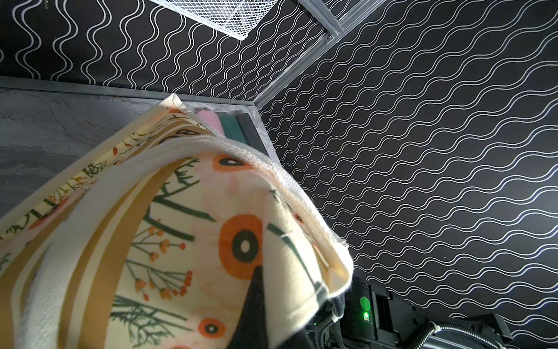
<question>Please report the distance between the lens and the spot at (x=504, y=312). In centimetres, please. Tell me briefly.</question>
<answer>In this image, the depth of the spot at (x=504, y=312) is roughly 58.2cm.</answer>
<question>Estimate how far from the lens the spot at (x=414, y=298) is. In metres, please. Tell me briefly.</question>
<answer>The range from the camera to the spot at (x=414, y=298) is 0.701m.</answer>
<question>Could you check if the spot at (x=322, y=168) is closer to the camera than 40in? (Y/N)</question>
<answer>Y.</answer>
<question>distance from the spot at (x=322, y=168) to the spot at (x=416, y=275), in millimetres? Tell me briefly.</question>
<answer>Straight-line distance, the spot at (x=322, y=168) to the spot at (x=416, y=275): 454mm.</answer>
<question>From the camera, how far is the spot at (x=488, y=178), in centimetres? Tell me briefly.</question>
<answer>The spot at (x=488, y=178) has a depth from the camera of 54.4cm.</answer>
